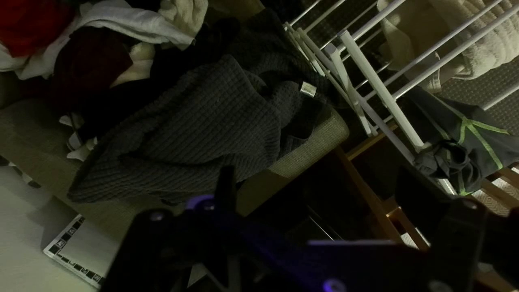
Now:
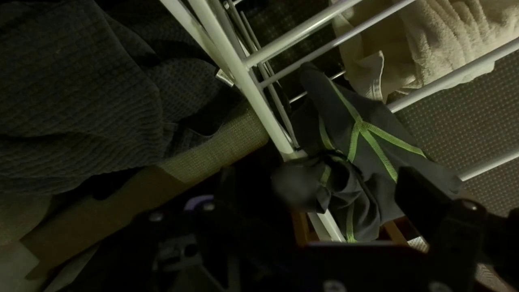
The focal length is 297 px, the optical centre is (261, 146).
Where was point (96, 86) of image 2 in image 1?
[244, 119]
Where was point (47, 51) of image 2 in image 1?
[213, 101]
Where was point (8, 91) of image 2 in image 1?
[195, 133]
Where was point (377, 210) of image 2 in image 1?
[478, 171]
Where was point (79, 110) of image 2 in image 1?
[235, 138]
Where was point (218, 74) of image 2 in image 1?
[301, 89]
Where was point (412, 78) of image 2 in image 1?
[462, 67]
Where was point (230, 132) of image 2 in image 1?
[320, 133]
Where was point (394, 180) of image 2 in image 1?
[488, 151]
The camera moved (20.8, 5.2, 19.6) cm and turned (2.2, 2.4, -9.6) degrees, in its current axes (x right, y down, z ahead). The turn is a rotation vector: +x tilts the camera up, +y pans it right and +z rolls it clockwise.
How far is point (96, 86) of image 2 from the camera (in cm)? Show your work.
Same point in image 1: (244, 119)
Lens distortion: small
With the camera's turn undone = (244, 119) rotated by (-2.2, -2.4, 9.6) degrees = (235, 127)
Shift in x = 235 - 96 = 139 px
Pixels from centre = 235 - 261 = -26 px
Depth = (focal length × move right - pixels from centre × move ahead) / shift = (297 × 20.8 - (-26) × 19.6) / 139 = (6177.6 - (-509.6)) / 139 = 6687.2 / 139 = 48.1 cm
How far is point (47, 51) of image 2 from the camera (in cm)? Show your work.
Same point in image 1: (213, 101)
Lens distortion: small
With the camera's turn undone = (213, 101) rotated by (-2.2, -2.4, 9.6) degrees = (208, 104)
Shift in x = 208 - 47 = 161 px
Pixels from centre = 208 - 261 = -53 px
Depth = (focal length × move right - pixels from centre × move ahead) / shift = (297 × 20.8 - (-53) × 19.6) / 161 = (6177.6 - (-1038.8)) / 161 = 7216.4 / 161 = 44.8 cm
